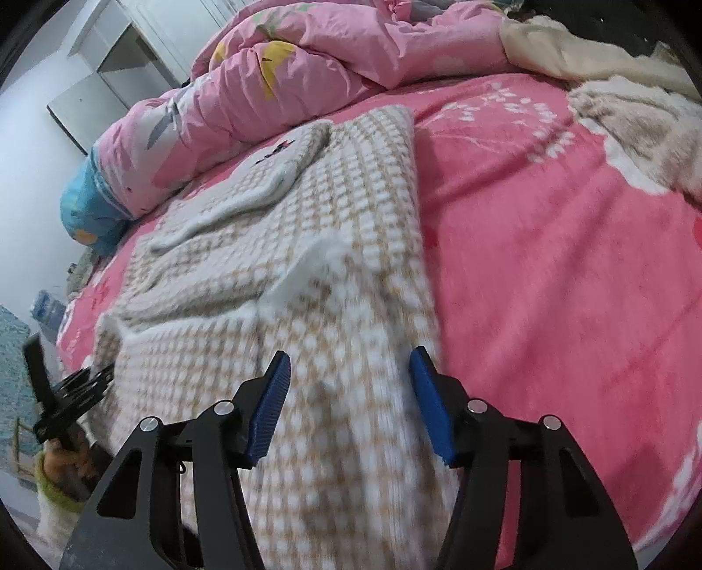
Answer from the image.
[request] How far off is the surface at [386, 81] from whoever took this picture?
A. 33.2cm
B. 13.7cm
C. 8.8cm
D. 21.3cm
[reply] A
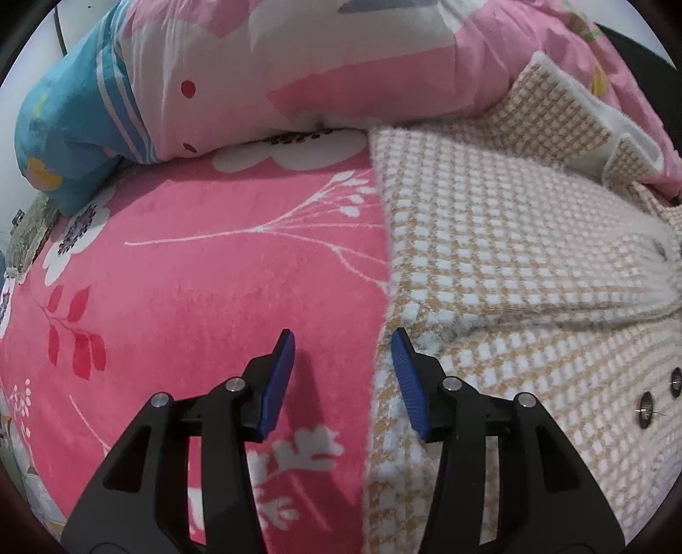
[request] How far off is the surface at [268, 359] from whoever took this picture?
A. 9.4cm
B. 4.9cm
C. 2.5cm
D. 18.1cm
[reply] A
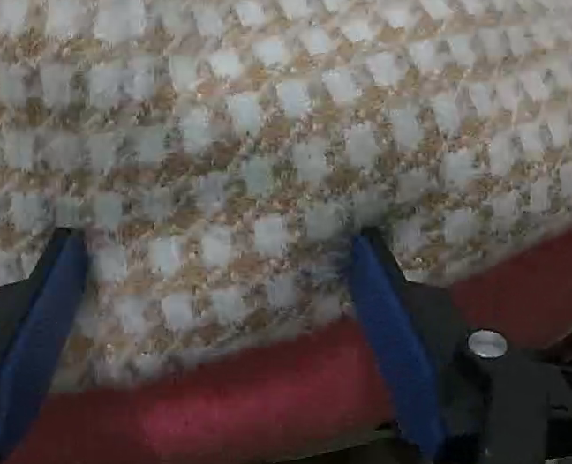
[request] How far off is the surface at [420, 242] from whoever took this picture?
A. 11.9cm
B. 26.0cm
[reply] A
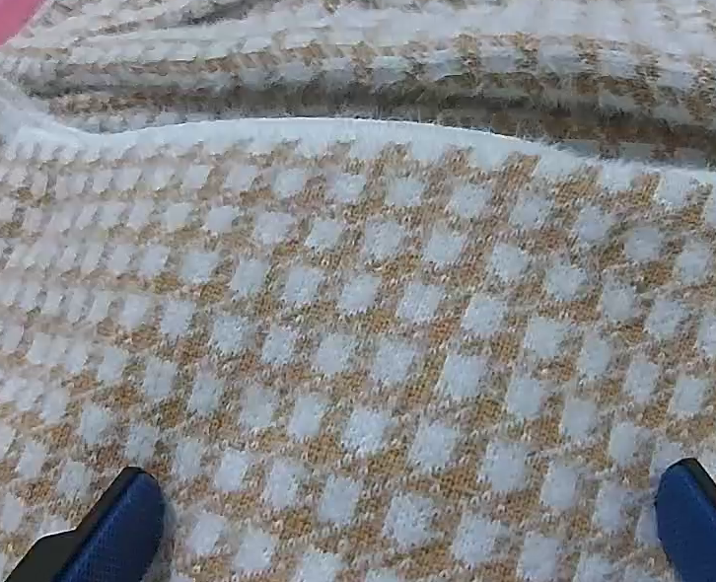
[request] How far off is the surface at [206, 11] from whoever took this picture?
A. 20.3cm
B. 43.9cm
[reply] A
